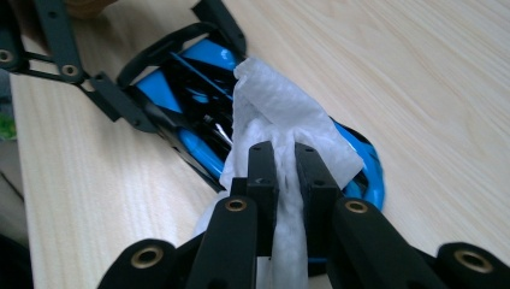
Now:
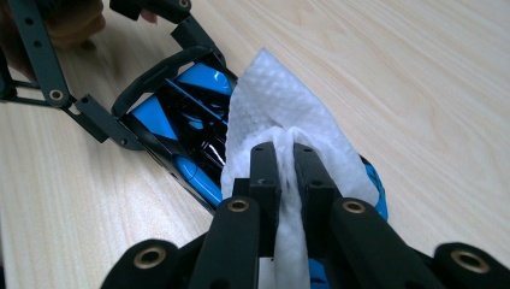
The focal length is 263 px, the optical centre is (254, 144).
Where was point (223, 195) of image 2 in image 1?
hidden
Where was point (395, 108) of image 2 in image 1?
[429, 111]
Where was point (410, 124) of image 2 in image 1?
[445, 129]
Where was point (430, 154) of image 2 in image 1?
[465, 161]
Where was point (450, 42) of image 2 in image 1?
[490, 45]
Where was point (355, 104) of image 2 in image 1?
[388, 103]
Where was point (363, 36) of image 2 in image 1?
[398, 33]
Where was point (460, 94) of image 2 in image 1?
[499, 101]
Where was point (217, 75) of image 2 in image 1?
moved
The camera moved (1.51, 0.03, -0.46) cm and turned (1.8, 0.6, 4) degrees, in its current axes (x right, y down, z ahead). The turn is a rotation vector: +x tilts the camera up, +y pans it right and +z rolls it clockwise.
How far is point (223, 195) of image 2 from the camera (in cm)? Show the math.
Match in image 1: hidden, so can't triangulate
Estimated depth ≈ 10.3 cm
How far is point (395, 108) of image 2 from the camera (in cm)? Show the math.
Match in image 1: (429, 111)
Lens distortion: small
With the camera's turn undone = (429, 111) rotated by (-1.8, -0.6, -4) degrees = (422, 108)
Disparity in x = 422 - 395 = 27 px
Pixels from centre = 422 - 254 = 168 px
Depth = (focal length * move right - pixels from centre * move ahead) / disparity = (263 * 1.51 - 168 * (-0.46)) / 27 = (397.13 - (-77.28)) / 27 = 474.41 / 27 = 17.6 cm
